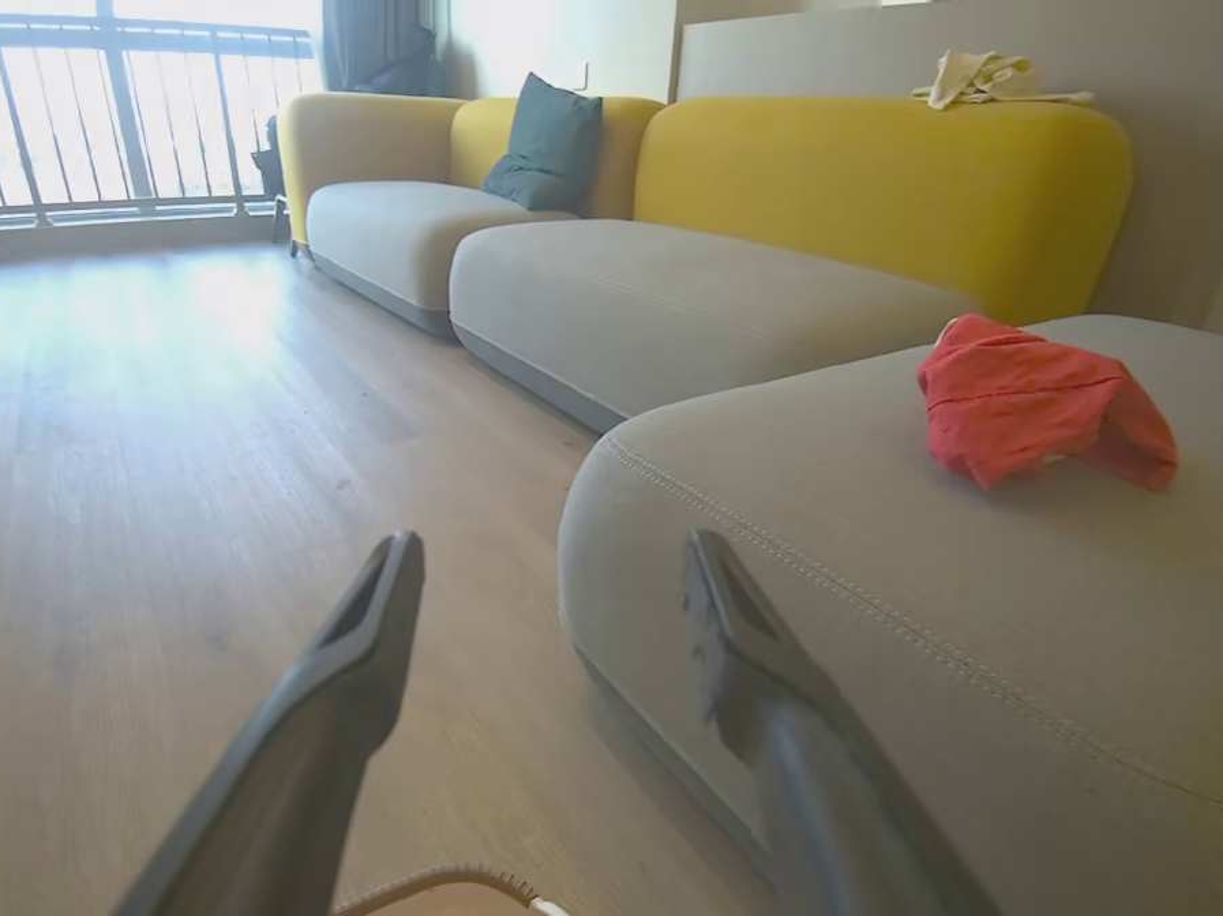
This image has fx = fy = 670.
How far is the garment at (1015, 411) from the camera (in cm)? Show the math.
Real span: about 19.7 cm
Edges: (918, 381), (1176, 463)
Span in pixels = sqrt((1176 - 918)^2 + (463 - 381)^2) = 271 px
Distance from the camera = focal length * real span / span in pixels = 670 * 19.7 / 271 = 48.7 cm
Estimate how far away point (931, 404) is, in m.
0.493
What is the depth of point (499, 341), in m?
1.544
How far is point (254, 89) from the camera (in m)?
2.984
